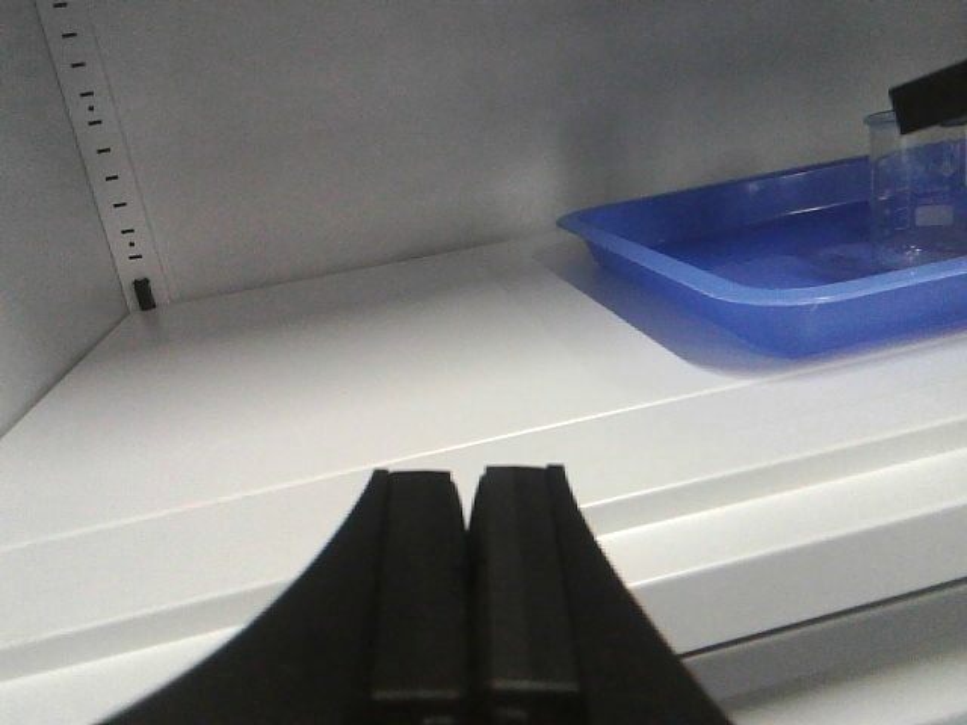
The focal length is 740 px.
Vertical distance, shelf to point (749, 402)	0.0 cm
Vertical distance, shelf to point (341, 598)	7.4 cm
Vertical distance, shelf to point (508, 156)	6.2 cm
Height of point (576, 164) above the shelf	4.6 cm
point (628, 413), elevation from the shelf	0.0 cm
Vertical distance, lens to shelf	12.4 cm
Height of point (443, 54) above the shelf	14.6 cm
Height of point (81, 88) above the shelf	16.2 cm
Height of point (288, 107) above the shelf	12.7 cm
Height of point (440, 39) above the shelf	15.7 cm
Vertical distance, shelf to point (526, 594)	6.9 cm
